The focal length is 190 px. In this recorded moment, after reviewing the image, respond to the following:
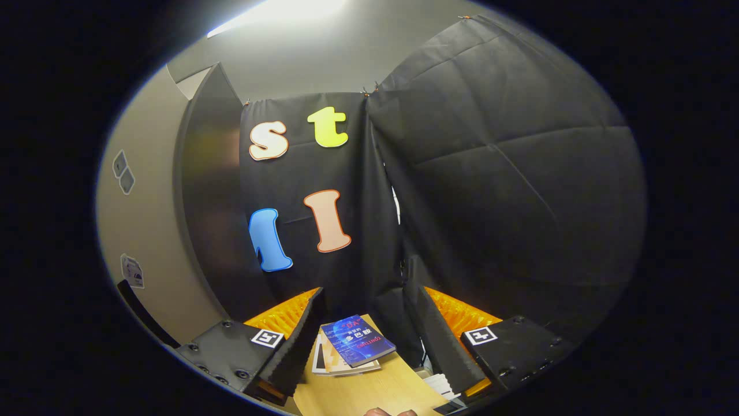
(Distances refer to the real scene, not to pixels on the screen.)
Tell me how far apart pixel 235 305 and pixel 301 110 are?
3.241ft

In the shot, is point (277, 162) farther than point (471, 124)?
Yes

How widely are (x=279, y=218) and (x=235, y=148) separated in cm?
39.9

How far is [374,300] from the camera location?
0.894m

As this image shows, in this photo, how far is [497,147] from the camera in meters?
0.336

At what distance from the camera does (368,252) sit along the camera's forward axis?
2.925 feet

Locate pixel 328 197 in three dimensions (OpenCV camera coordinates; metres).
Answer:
(-0.195, -0.076, 0.830)

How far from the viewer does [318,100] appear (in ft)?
2.739

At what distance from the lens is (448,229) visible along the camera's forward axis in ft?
1.866

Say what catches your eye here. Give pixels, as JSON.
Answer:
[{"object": "black handle", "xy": [138, 315]}, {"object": "wooden tabletop", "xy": [369, 390]}]

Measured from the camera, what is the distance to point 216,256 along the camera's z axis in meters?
0.253

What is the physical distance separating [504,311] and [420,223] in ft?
1.597

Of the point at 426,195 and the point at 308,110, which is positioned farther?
the point at 308,110

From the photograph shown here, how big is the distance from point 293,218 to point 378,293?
603 millimetres

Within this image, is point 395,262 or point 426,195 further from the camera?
point 395,262

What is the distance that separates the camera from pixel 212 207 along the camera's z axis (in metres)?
0.277

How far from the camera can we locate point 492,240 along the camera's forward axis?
402 mm

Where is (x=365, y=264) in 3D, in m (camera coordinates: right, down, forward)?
(-0.028, 0.301, 0.898)
